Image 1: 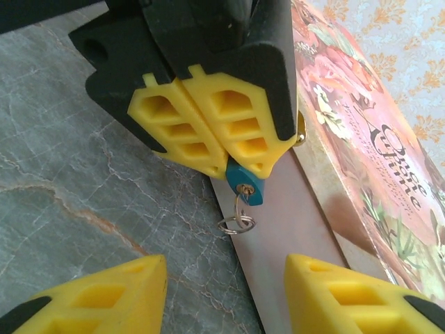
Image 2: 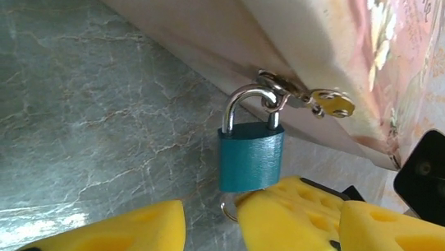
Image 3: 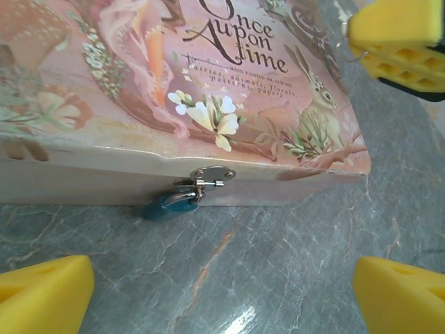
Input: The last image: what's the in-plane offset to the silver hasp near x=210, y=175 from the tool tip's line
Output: 0.6 centimetres to the left, 1.2 centimetres up.
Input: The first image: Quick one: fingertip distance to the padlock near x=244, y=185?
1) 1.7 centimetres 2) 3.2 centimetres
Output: 2
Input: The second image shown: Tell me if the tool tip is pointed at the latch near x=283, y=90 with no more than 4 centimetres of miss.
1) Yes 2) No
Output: 1
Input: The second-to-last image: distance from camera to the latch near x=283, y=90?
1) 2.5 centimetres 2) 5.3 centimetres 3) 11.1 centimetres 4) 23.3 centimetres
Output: 3
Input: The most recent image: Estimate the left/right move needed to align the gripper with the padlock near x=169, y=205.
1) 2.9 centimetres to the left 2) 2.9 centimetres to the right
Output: 1
